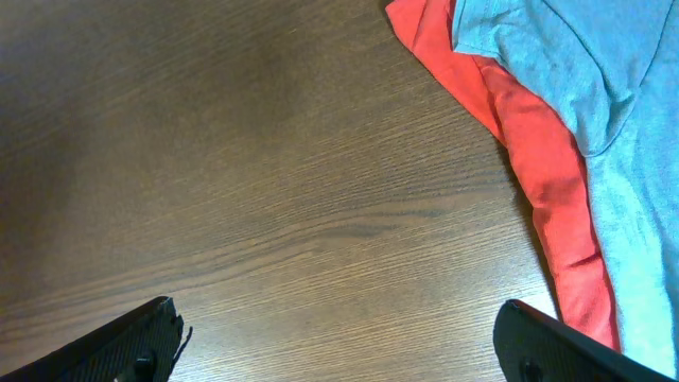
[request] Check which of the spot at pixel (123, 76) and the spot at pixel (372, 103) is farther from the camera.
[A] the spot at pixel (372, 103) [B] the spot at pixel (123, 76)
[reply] [B]
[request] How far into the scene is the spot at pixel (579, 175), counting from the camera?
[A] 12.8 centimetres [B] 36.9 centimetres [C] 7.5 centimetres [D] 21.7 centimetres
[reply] [D]
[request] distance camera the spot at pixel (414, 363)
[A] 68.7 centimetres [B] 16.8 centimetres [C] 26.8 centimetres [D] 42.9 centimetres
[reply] [C]
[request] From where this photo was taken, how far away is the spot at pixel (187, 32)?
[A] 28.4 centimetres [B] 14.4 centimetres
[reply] [A]
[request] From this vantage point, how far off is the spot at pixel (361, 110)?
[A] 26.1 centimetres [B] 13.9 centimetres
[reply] [A]
